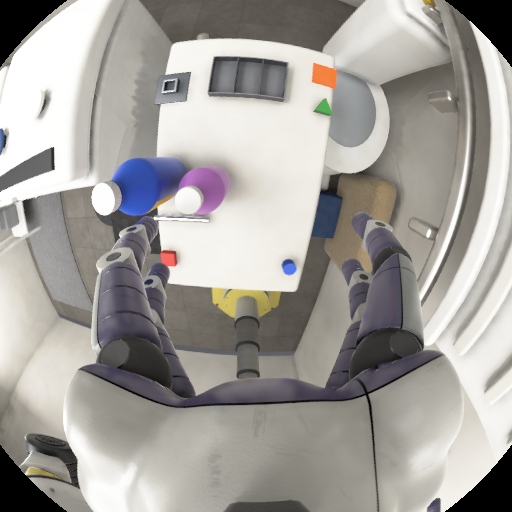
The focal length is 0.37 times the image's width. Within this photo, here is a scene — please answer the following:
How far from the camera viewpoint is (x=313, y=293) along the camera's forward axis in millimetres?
1633

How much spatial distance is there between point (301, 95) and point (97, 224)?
169.6 centimetres

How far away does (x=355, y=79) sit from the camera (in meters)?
0.469

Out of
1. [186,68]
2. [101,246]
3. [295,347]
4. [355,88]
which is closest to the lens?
[186,68]

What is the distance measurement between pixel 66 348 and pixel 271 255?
2984 mm

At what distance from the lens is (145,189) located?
22.9 centimetres

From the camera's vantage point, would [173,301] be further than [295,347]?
No

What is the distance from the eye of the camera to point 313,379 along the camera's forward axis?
1.455m

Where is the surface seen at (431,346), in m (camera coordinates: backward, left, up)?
(-0.455, -0.674, -0.347)

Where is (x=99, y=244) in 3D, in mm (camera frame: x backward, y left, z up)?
(-1296, 1382, 102)

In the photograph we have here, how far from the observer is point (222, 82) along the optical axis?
28.8cm

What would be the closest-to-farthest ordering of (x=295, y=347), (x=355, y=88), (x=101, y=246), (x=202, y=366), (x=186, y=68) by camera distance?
1. (x=186, y=68)
2. (x=355, y=88)
3. (x=101, y=246)
4. (x=202, y=366)
5. (x=295, y=347)

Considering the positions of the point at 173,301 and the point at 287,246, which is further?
the point at 173,301

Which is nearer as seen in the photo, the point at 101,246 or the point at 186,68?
the point at 186,68

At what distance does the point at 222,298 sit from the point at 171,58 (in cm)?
154.0

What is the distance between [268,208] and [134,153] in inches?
21.50

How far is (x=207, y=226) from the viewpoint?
17.72 inches

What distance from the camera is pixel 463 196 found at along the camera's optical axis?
0.613 ft

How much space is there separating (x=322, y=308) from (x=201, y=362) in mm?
1451

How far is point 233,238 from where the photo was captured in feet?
1.538

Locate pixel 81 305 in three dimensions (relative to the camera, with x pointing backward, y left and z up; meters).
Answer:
(-1.620, 2.162, -0.613)

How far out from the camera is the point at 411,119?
523mm

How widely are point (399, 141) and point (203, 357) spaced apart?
255.0cm
